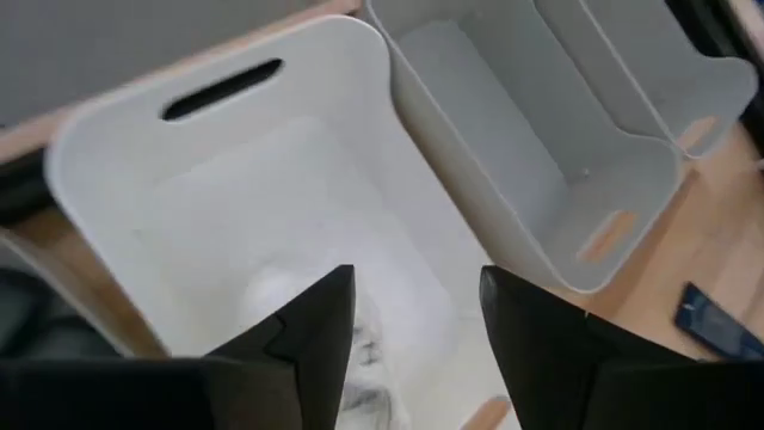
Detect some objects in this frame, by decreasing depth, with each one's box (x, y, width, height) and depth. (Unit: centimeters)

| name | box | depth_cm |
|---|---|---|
| white plastic bin | [535, 0, 222, 159] | 34.3 |
| black plastic object | [674, 283, 90, 78] | 32.9 |
| gray plastic bin | [363, 0, 319, 293] | 29.9 |
| white plastic bin | [47, 17, 441, 394] | 20.5 |
| black plastic object | [161, 59, 123, 63] | 16.5 |
| black plastic object | [0, 149, 54, 77] | 16.1 |

